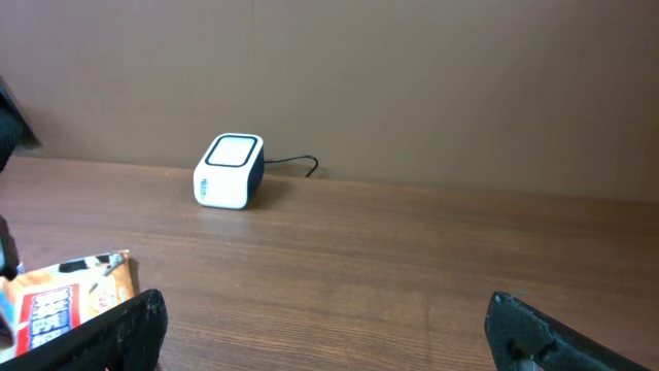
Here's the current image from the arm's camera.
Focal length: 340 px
The large yellow snack bag seen at (56, 297) is to the right of the end effector, true?
No.
Can you tell how far the large yellow snack bag seen at (56, 297) is from the camera? [mm] Tell me briefly.
Approximately 300 millimetres.
